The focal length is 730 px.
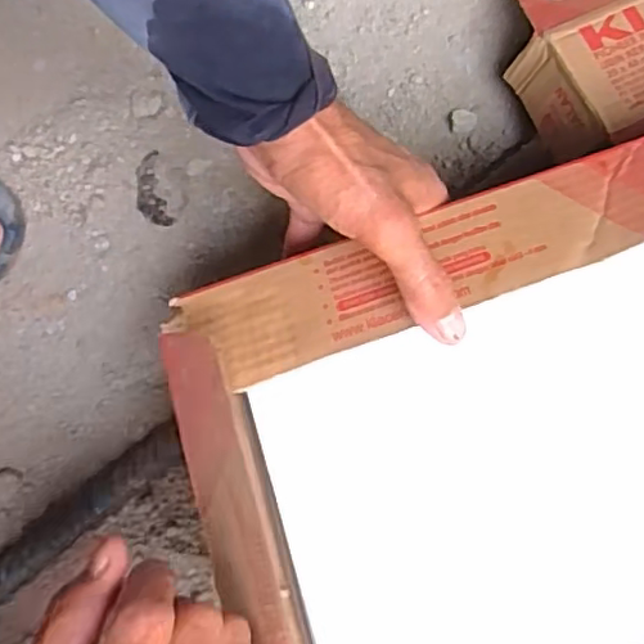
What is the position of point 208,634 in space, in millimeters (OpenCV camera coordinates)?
(-41, 117, 310)

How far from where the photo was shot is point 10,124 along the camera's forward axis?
552 mm

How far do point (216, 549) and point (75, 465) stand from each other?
0.169 metres

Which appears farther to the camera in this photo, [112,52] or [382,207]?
[112,52]

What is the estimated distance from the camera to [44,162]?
1.785ft

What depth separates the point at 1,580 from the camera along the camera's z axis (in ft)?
1.548

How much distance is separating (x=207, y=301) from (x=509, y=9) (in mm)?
336

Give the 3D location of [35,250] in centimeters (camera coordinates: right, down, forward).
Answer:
(-19.4, -5.3, 53.0)

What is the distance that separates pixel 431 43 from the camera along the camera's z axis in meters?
0.531

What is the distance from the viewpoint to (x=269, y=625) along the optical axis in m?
0.342

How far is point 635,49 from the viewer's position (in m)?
0.449

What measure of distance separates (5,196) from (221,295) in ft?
0.756

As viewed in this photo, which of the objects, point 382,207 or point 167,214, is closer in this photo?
point 382,207

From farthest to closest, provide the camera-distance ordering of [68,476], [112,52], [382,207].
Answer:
[112,52], [68,476], [382,207]

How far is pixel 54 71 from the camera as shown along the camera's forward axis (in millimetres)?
560

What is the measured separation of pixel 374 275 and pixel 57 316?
25.4 cm

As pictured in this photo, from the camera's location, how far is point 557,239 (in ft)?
1.144

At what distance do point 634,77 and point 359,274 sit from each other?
24.3cm

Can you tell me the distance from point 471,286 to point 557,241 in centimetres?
4.9

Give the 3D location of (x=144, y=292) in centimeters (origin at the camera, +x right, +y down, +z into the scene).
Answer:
(-11.7, -2.3, 51.6)

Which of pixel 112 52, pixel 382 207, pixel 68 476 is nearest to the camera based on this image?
pixel 382 207

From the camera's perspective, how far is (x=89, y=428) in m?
0.506
